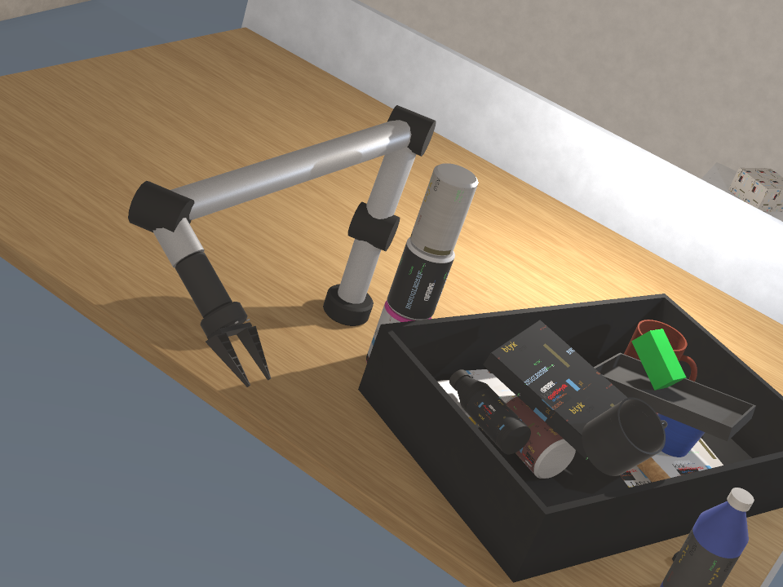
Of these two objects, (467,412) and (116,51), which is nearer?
(467,412)

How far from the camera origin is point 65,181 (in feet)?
6.914

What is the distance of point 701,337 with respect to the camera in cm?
206.8

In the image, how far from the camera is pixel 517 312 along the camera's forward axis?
193.3 cm

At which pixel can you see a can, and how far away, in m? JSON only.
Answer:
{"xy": [418, 283], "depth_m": 1.807}

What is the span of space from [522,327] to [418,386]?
0.974ft

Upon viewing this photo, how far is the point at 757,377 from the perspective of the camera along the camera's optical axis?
78.13 inches

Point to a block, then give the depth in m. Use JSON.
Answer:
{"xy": [658, 359], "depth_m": 1.915}

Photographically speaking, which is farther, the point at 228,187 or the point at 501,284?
the point at 501,284

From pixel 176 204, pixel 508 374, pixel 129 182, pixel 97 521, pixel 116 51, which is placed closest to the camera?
pixel 176 204

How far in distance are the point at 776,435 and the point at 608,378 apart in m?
0.311

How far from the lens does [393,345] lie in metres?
1.767

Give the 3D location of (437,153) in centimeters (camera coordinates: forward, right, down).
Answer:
(265.7, 9.8, -29.9)

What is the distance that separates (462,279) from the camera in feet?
7.301

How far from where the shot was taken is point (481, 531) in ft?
5.370

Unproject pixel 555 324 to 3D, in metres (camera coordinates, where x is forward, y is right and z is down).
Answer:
(2.001, 0.263, 0.051)

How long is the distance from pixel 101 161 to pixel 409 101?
0.813 metres

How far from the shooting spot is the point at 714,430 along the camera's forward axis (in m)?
1.798

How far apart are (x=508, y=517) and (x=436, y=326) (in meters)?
0.356
